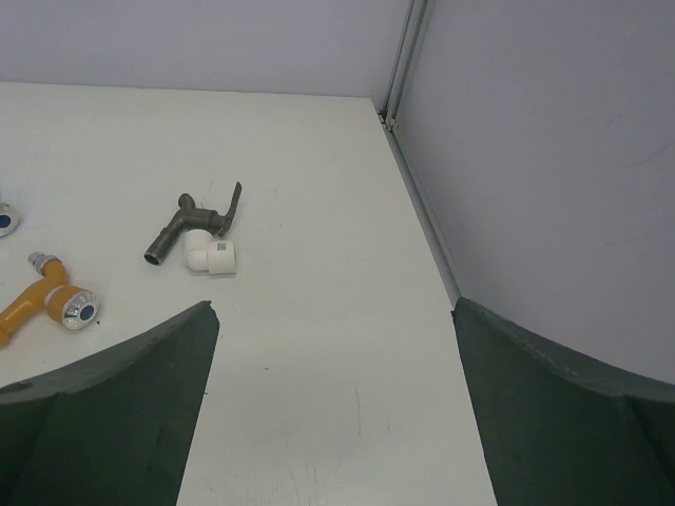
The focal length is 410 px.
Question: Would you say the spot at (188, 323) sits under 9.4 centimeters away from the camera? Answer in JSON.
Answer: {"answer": false}

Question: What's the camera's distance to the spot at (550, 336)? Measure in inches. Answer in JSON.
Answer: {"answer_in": 15.9}

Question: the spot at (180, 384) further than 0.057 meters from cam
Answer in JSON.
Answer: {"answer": true}

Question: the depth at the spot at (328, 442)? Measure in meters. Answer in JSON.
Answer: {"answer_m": 0.373}

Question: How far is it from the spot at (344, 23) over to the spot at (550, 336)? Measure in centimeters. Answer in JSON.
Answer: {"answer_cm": 56.2}

